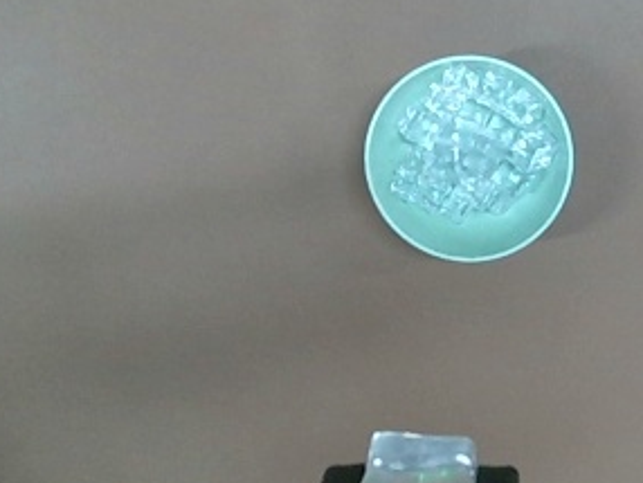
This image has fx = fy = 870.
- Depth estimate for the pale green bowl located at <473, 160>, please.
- Close to 58 centimeters.
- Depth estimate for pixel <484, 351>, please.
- Close to 64 centimeters.
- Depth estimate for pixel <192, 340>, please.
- Close to 69 centimeters.
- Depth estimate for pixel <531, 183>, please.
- Close to 57 centimeters.
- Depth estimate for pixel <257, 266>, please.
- Close to 66 centimeters.
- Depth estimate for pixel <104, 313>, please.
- Close to 70 centimeters.
